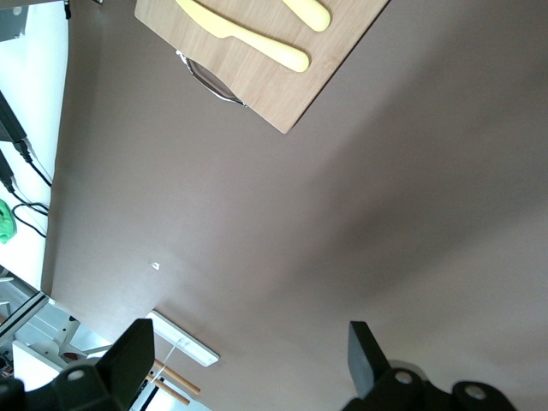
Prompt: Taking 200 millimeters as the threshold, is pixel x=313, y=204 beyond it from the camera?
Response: Yes

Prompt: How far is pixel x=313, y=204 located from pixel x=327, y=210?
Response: About 22 millimeters

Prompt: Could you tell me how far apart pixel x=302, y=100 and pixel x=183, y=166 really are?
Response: About 247 millimeters

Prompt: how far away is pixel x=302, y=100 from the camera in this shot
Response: About 395 millimeters

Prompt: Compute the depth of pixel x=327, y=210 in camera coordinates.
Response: About 495 millimeters

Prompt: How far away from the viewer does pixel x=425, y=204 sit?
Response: About 431 millimeters

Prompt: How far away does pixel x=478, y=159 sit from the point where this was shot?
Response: About 375 millimeters

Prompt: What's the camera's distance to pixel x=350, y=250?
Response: About 525 millimeters

